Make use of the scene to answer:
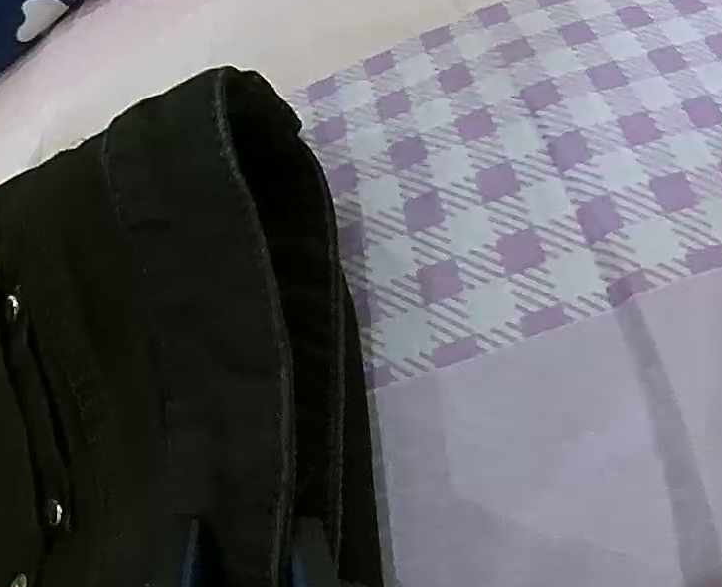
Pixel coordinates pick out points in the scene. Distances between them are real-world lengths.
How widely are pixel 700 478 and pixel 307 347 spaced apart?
9.9cm

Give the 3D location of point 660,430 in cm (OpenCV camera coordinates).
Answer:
(7.4, 3.0, 13.4)

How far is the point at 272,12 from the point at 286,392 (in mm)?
233

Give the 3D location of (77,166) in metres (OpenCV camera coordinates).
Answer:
(-0.082, -0.040, 0.166)

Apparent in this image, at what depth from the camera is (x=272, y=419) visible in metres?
0.119

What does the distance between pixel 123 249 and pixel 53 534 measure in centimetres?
7.8

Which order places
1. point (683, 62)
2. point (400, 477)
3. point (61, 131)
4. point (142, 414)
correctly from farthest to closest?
point (61, 131) → point (683, 62) → point (400, 477) → point (142, 414)

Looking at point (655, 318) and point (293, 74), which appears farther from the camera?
point (293, 74)

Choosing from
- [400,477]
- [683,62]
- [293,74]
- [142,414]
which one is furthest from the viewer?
[293,74]

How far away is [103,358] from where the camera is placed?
14.4 centimetres

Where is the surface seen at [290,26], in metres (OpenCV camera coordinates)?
(-0.028, -0.129, 0.274)

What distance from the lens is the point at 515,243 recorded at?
0.572ft

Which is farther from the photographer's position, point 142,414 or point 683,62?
point 683,62

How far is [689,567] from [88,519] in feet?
0.480

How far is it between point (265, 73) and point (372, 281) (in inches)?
5.09

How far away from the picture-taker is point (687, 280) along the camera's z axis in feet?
0.487

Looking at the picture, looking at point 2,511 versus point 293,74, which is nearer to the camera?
point 2,511

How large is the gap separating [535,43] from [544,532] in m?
0.167

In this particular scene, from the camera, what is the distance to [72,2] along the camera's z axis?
40.4 centimetres

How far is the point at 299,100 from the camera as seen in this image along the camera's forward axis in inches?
9.55

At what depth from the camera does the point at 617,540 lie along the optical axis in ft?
0.415

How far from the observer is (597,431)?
14.1cm

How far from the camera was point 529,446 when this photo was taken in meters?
0.146
